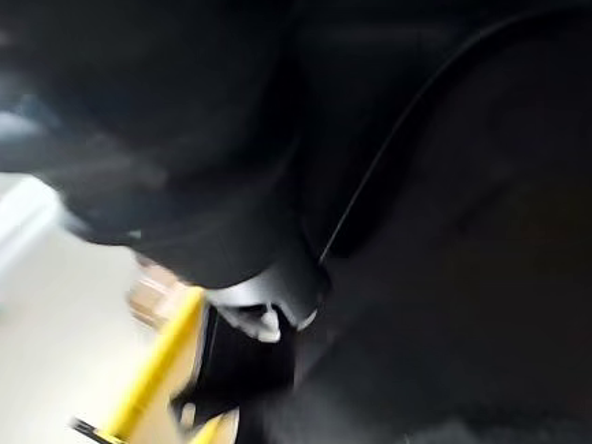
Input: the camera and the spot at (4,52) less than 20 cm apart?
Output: Yes
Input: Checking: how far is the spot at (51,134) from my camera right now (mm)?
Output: Relative to the camera, the spot at (51,134) sits at a depth of 121 mm.
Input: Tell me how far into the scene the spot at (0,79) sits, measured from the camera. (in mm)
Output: Seen from the camera, the spot at (0,79) lies at a depth of 109 mm.
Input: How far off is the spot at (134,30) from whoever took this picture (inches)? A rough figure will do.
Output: Measured from the camera, the spot at (134,30) is 4 in away.
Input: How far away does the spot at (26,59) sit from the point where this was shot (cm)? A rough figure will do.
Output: The distance from the camera to the spot at (26,59) is 11 cm.
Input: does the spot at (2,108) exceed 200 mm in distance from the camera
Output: No
